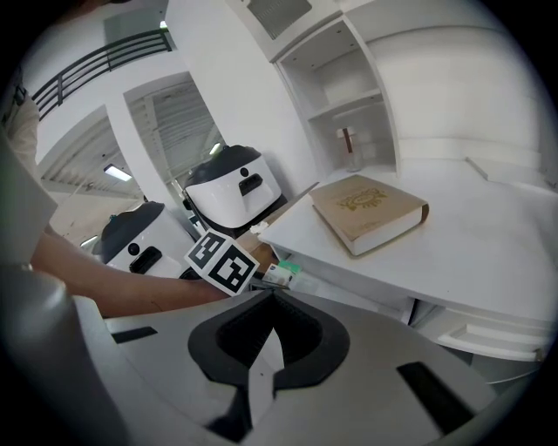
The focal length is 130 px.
**Question:** Looking at this photo, would you say the surface at (248,145) is nearer to the camera than the surface at (272,265)?
**Answer:** No.

**Question:** Checking: how far is the surface at (353,138) from my camera right now?
**Answer:** 352 mm.

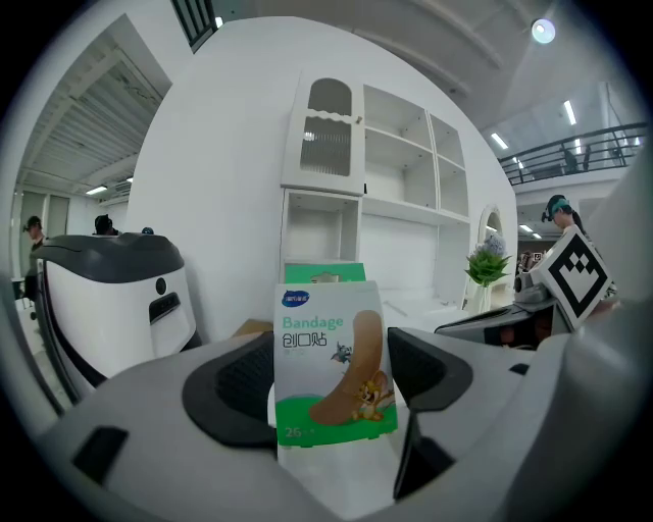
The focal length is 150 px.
**Question:** Looking at this photo, would you say the surface at (227,331) is nearer to the camera than the surface at (440,321)?
**Answer:** No.

**Question:** Checking: how far is the surface at (359,285) from my camera right now?
**Answer:** 97 mm.

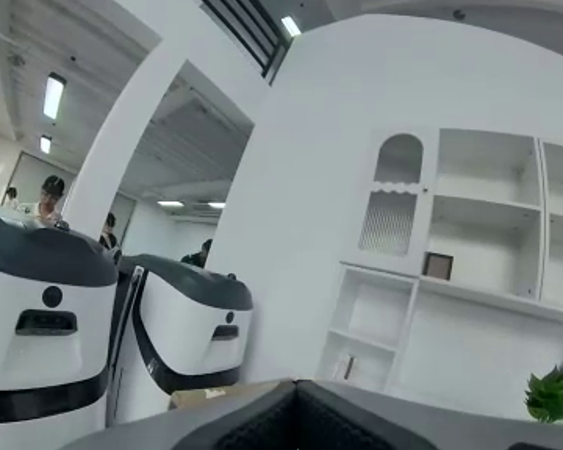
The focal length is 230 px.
**Question:** Looking at this photo, would you say the surface at (88,111) is nearer to the camera than the surface at (363,119)?
**Answer:** No.

**Question:** Checking: how far is the surface at (291,75) from my camera right now?
**Answer:** 2045 mm.

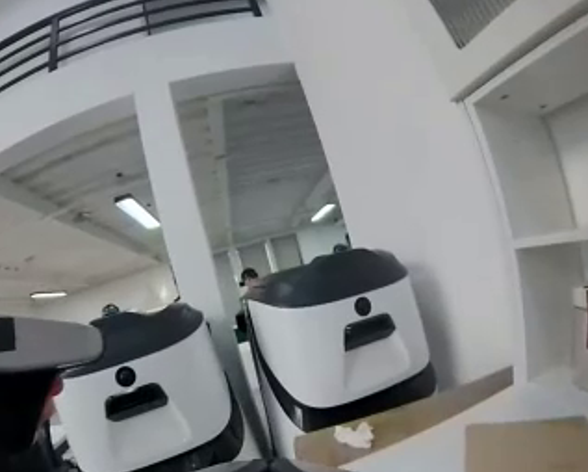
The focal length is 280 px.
**Question:** Looking at this photo, would you say the surface at (314,99) is nearer to the camera than the surface at (310,114)?
**Answer:** Yes.

**Question:** Checking: how far is the surface at (451,160) from my camera right now?
**Answer:** 778 mm.

